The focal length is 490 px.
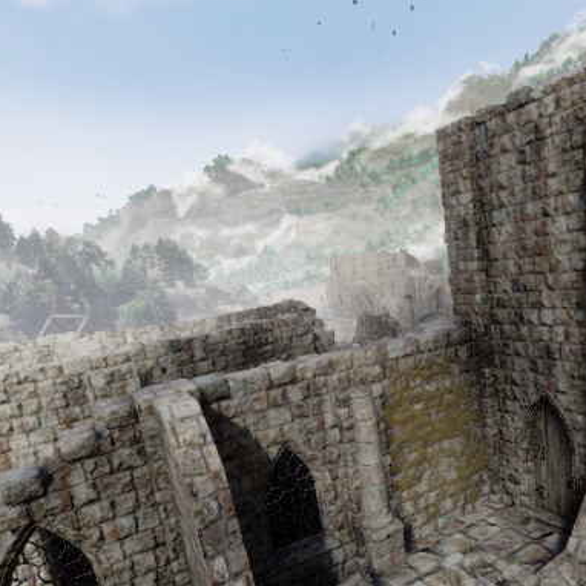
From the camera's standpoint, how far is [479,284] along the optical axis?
568 inches

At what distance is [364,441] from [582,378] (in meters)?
5.97

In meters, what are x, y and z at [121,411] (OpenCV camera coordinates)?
(-3.46, 2.51, 10.42)

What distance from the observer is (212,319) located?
2556 centimetres

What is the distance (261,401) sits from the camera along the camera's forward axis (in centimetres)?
1170

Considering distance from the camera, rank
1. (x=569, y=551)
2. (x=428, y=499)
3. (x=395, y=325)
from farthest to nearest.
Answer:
1. (x=395, y=325)
2. (x=428, y=499)
3. (x=569, y=551)

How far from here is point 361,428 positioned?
1228cm

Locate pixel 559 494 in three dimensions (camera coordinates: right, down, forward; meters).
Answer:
(7.90, 5.99, 12.96)

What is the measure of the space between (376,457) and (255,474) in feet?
10.5

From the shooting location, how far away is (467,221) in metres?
14.6

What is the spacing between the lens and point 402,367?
44.1ft

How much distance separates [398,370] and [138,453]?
22.6 feet

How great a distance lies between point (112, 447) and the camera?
1035 centimetres

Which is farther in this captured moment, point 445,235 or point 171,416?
point 445,235

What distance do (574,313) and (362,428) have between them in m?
6.24

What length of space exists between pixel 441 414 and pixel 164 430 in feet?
27.2

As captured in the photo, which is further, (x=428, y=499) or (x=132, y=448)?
(x=428, y=499)

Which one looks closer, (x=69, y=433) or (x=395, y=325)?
(x=69, y=433)

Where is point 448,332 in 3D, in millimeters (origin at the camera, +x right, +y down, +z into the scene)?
(4683, 1206, 14234)

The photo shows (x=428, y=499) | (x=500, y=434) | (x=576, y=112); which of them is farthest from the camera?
(x=500, y=434)

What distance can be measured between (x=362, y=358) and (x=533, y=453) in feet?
21.1

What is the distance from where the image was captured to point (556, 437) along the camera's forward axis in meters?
12.9

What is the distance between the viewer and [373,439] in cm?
1231
